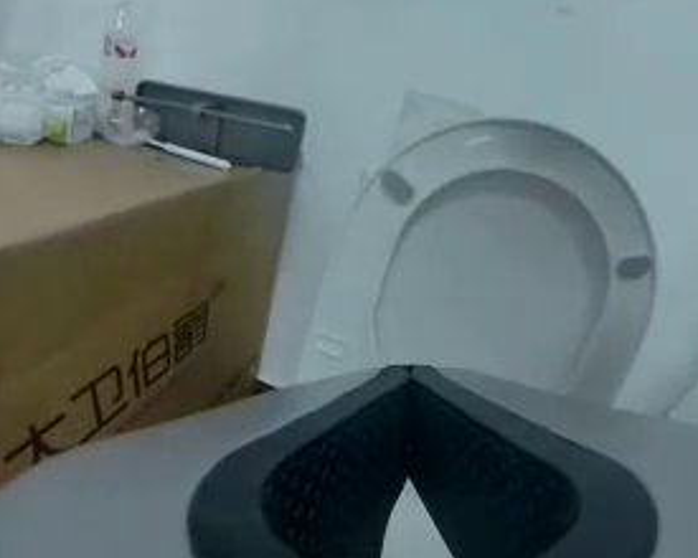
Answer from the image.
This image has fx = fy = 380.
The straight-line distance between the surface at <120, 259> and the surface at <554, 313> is forty-five centimetres.
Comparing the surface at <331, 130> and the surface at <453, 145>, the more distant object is the surface at <331, 130>.
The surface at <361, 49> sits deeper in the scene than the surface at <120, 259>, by twenty-two centimetres.
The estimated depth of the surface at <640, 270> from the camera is thirty-four centimetres.
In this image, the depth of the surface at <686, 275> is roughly fifty-nine centimetres.
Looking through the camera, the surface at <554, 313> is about thirty-nine centimetres away.
